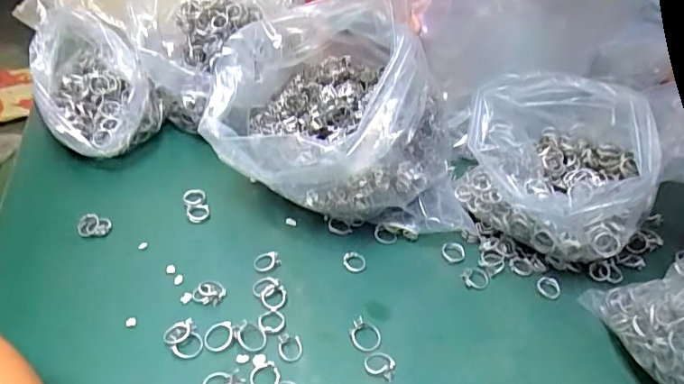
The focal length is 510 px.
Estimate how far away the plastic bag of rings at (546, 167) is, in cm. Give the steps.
Opposite edges: (455, 184), (659, 184)
Real size ~ 19.0 cm
Apparent size = 659 - 455 = 204 px
Depth = focal length * real size / apparent size = 510 * 19.0 / 204 = 47.5 cm
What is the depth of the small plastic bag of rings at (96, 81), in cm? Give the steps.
Opposite edges: (91, 10), (91, 157)
Real size ~ 16.0 cm
Apparent size = 157 - 10 = 147 px
Depth = focal length * real size / apparent size = 510 * 16.0 / 147 = 55.5 cm
